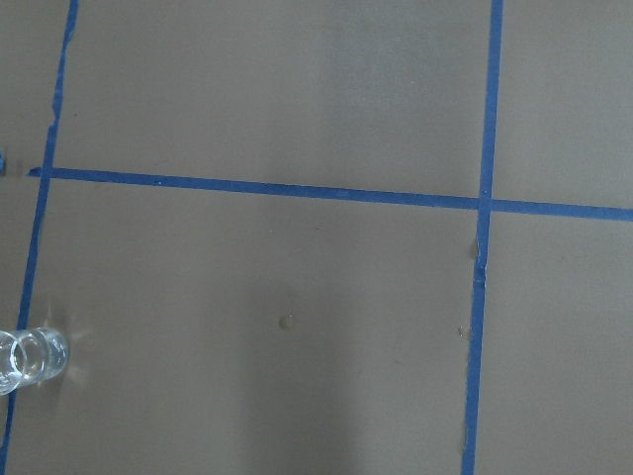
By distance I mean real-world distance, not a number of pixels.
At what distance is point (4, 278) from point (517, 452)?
47.8 centimetres

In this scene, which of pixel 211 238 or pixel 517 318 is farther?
pixel 211 238

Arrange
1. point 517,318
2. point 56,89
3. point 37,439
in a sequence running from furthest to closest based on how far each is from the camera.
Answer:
point 56,89 → point 37,439 → point 517,318

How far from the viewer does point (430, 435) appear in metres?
0.377

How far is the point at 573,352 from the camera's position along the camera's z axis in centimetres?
37.2

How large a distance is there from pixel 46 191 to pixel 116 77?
0.126 meters

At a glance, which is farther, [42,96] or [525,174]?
[42,96]

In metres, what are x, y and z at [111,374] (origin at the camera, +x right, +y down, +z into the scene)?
(-0.184, 0.124, 0.408)

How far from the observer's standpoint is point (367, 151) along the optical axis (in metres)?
0.405

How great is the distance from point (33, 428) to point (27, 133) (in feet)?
0.903

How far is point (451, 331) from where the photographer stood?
38.3 cm

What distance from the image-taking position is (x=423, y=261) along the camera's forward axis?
1.283 feet

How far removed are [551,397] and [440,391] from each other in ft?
0.290

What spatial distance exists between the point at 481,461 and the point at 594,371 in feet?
0.386

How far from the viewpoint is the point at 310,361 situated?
392 mm

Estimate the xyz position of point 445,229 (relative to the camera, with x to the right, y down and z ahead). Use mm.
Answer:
(109, -6, 392)

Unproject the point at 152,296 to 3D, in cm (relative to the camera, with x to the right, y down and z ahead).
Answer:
(-14.8, 5.4, 41.1)

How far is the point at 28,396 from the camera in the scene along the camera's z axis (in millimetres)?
413

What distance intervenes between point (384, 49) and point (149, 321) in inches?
12.67

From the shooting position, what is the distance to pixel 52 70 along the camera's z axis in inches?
17.43

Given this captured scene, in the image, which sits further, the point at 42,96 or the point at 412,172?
the point at 42,96

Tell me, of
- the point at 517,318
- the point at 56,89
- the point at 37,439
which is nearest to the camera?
the point at 517,318

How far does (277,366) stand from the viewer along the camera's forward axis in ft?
1.294
